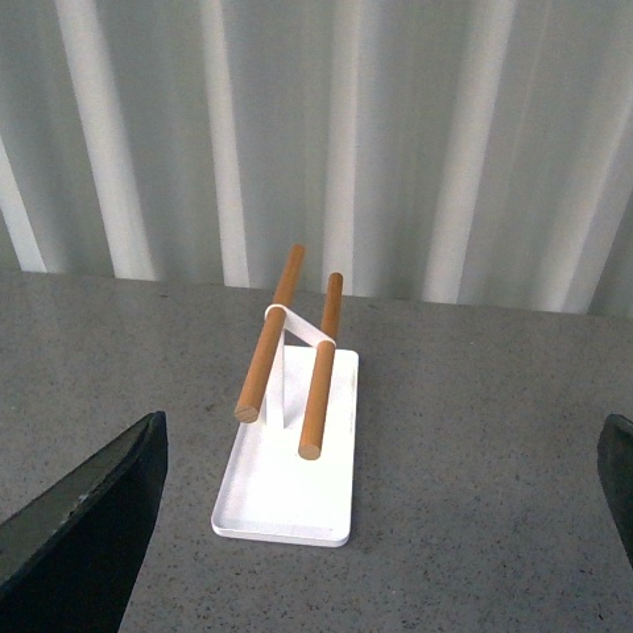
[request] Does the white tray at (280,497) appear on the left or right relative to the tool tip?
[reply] Aligning the TCP with the white tray at (280,497) requires a shift to the left.
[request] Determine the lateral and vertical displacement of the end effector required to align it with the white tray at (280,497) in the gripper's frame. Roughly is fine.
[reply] The sideways and vertical offset from the gripper's axis to the white tray at (280,497) is 0.05 metres to the left and 0.26 metres down.
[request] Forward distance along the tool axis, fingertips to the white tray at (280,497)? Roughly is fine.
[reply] Depth-wise, along the approach, the white tray at (280,497) lies in front of the fingers by 0.22 metres.
